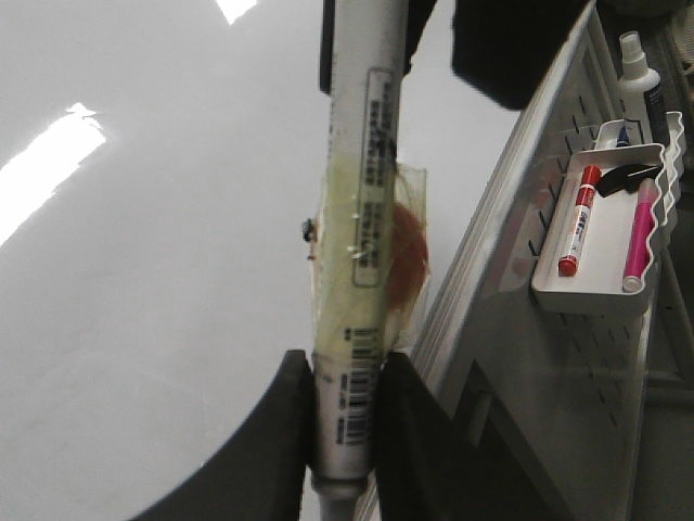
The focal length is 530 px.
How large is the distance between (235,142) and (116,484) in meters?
0.165

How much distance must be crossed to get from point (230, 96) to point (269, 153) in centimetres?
4.1

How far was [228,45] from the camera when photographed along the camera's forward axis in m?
0.310

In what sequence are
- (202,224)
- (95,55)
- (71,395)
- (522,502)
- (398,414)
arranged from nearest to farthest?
(522,502)
(398,414)
(71,395)
(202,224)
(95,55)

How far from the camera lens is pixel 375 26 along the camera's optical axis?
8.6 centimetres

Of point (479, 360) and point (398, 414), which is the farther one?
point (479, 360)

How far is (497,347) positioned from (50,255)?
0.919 feet

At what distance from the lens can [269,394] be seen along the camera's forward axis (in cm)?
9.0

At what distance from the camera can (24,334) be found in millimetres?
206

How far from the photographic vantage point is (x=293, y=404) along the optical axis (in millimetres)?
87

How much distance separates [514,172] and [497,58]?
0.819 feet

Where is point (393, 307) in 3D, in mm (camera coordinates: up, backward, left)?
(-15, -108, -9)

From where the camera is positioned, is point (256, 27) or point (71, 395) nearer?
point (71, 395)

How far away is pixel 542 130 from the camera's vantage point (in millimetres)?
370

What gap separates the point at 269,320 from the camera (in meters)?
0.238

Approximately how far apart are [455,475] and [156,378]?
171 mm

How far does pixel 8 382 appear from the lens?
197 mm

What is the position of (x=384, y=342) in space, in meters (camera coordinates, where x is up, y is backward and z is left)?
(-0.020, -0.100, -0.007)

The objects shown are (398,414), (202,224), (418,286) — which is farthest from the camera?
(202,224)

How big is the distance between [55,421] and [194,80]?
180mm

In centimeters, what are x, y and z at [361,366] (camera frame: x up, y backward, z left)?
(-2.3, -9.4, -0.2)

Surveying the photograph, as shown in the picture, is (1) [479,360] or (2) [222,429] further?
(1) [479,360]

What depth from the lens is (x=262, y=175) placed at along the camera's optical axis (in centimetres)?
27.5
